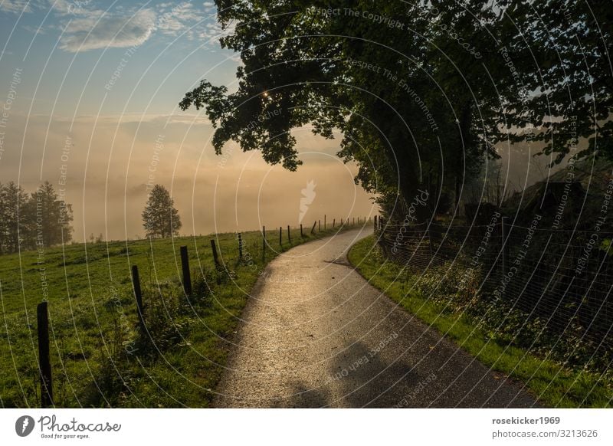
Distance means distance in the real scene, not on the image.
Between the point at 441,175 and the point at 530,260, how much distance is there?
1105 cm

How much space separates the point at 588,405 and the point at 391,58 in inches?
488

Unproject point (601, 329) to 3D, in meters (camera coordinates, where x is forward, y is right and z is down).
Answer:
(7.20, 5.53, 2.01)

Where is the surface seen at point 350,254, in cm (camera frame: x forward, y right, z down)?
(2648, 304, 220)

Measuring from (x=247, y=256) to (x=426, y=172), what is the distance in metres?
11.5

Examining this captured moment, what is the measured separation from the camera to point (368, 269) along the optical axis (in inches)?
773

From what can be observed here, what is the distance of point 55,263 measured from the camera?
102 feet

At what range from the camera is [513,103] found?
989 centimetres

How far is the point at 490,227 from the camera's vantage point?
38.0ft

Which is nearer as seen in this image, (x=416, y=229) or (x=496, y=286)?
(x=496, y=286)

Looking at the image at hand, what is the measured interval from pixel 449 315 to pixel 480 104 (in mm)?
6147

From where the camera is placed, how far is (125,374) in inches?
290

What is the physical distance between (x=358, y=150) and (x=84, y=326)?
59.3 ft

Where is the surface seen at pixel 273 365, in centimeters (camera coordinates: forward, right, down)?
(771, -67, 287)

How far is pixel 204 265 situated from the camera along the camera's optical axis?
1950 cm

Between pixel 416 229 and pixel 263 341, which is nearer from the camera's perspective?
pixel 263 341

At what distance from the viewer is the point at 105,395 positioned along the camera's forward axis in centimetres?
673

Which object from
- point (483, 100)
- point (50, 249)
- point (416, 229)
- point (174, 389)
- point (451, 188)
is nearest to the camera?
point (174, 389)

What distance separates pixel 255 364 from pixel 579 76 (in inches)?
370

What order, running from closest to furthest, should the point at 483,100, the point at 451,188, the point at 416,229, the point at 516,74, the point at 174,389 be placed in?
the point at 174,389
the point at 516,74
the point at 483,100
the point at 416,229
the point at 451,188

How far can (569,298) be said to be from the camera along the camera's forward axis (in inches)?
325

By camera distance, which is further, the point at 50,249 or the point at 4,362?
the point at 50,249

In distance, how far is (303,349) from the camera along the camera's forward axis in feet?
28.1
